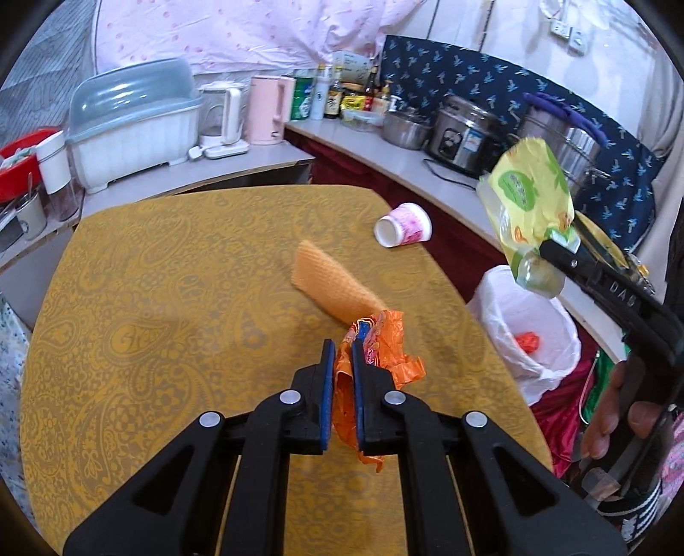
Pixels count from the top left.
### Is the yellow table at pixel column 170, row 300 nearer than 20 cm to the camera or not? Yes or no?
No

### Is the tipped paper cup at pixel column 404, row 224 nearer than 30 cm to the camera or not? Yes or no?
No

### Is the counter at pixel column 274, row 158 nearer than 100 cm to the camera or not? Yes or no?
Yes

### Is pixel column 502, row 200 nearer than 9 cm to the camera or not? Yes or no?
No

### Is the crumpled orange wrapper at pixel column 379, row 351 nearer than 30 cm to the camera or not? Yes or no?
Yes

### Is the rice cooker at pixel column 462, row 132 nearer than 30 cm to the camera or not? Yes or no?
No

